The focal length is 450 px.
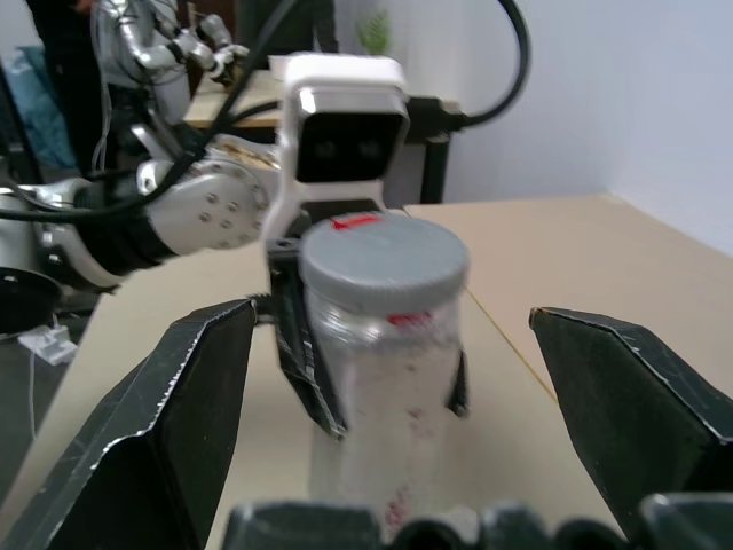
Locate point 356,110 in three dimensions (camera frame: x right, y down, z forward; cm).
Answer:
(-0.1, -5.9, 16.3)

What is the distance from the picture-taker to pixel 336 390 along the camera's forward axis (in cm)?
13.2

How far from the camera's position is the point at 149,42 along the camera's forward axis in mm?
1259

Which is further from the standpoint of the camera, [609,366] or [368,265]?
[368,265]

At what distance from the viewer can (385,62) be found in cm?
17.6

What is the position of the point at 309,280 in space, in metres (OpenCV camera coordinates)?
(-0.014, 0.002, 0.125)

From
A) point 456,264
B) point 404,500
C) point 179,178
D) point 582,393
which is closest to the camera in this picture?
point 582,393

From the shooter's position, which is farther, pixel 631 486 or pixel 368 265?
pixel 368 265

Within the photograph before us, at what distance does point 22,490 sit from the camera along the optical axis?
0.909 ft

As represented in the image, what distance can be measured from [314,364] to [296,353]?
1.1 centimetres

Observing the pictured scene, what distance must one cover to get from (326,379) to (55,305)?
211 millimetres

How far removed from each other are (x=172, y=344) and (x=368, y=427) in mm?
79

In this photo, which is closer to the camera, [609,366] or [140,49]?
[609,366]

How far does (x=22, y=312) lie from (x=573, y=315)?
0.929 feet

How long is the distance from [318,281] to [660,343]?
77mm

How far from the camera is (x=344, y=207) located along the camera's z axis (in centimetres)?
19.8

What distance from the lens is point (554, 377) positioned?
0.308ft

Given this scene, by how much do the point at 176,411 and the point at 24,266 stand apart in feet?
0.777

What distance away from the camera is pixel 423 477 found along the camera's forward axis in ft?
0.497

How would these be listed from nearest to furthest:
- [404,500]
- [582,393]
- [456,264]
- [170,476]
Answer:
[170,476] → [582,393] → [456,264] → [404,500]

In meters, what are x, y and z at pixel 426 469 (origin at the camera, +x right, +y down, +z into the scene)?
(0.023, 0.066, 0.151)

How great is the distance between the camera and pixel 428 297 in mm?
115

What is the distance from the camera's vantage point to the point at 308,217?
0.193 metres
